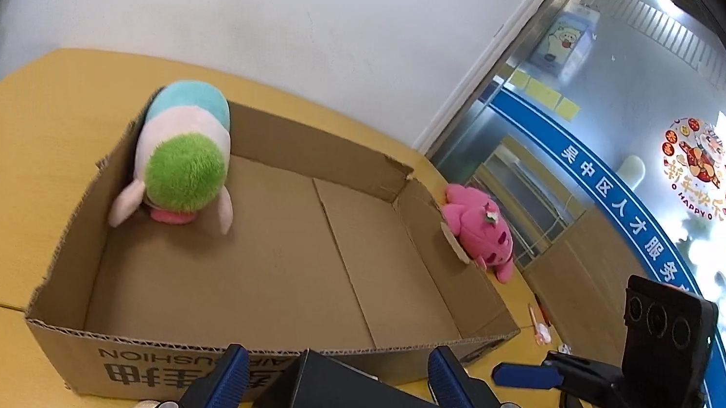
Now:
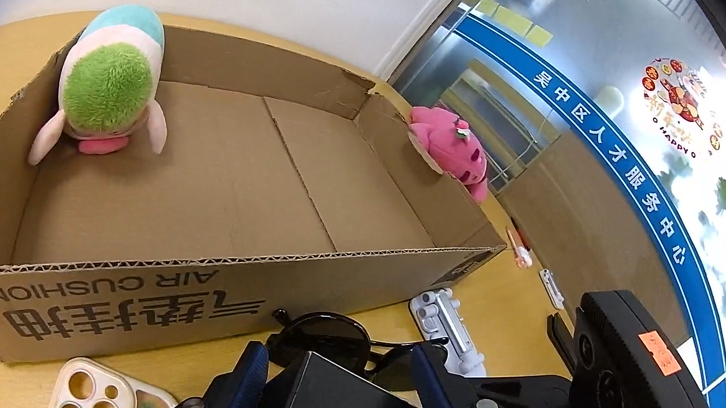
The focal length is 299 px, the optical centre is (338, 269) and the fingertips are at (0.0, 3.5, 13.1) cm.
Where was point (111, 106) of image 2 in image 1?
[191, 194]
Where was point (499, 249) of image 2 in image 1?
[512, 335]
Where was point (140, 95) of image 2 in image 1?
[215, 186]
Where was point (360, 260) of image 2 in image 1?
[391, 352]
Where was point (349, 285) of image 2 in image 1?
[382, 369]
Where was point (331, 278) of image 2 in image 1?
[366, 363]
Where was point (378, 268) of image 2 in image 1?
[405, 356]
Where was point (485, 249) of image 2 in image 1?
[498, 338]
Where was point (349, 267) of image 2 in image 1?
[383, 356]
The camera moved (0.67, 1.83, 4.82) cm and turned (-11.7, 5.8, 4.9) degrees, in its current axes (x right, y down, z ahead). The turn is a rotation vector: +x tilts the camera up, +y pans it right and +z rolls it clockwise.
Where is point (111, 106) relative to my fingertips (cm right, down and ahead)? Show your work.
In image 1: (191, 194)
Lens distortion: too large to triangulate
Depth ≈ 12.9 cm
Right of the camera ≈ -14.8 cm
Down from the camera ≈ -10.6 cm
Offset = (right, down, depth) − fingertips = (-14.8, -10.6, 12.9) − (0.0, 3.5, 13.1) = (-14.8, -14.1, -0.2) cm
If I closed now, would that point be between the fingertips? no
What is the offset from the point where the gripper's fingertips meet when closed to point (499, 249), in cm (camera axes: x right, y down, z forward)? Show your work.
In image 1: (512, 335)
Lens distortion: too large to triangulate
Depth ≈ 27.7 cm
Right of the camera ≈ 16.7 cm
Down from the camera ≈ -2.0 cm
Offset = (right, down, depth) − fingertips = (16.7, -2.0, 27.7) − (0.0, 3.5, 13.1) = (16.7, -5.5, 14.6) cm
If I closed now, would that point be between the fingertips? no
